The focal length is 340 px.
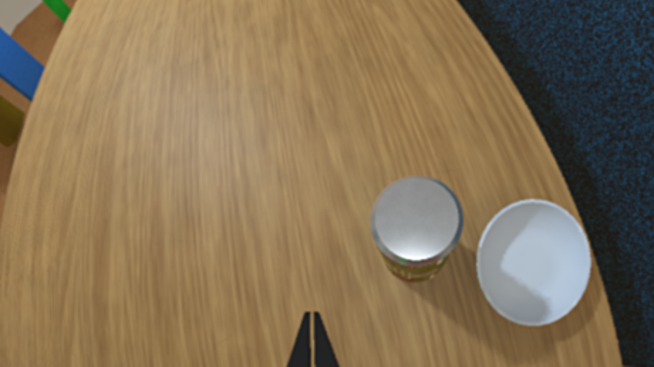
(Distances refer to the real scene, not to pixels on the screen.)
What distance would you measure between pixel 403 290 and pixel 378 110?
0.703 feet

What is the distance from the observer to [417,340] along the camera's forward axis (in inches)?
11.95

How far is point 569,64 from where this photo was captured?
0.627 m

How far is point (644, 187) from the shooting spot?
47.3 centimetres

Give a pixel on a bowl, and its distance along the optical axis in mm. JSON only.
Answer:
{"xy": [533, 262], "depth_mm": 298}

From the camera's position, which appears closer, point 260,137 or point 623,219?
point 260,137

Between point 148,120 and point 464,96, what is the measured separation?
1.575 ft

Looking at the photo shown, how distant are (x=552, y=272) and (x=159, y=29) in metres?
0.787

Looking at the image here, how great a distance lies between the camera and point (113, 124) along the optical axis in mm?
533

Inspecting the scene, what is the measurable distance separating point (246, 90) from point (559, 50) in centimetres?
71.7

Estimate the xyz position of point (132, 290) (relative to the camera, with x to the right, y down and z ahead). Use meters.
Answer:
(-0.259, 0.147, 0.396)

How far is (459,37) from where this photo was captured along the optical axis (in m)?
0.425

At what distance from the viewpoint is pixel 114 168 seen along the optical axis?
48.8 cm

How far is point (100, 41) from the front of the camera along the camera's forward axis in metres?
0.684

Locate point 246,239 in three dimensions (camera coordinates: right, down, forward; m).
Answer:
(-0.093, 0.066, 0.387)

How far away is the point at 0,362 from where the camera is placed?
0.403 metres

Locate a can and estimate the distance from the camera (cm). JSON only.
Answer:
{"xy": [415, 226], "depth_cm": 22.6}
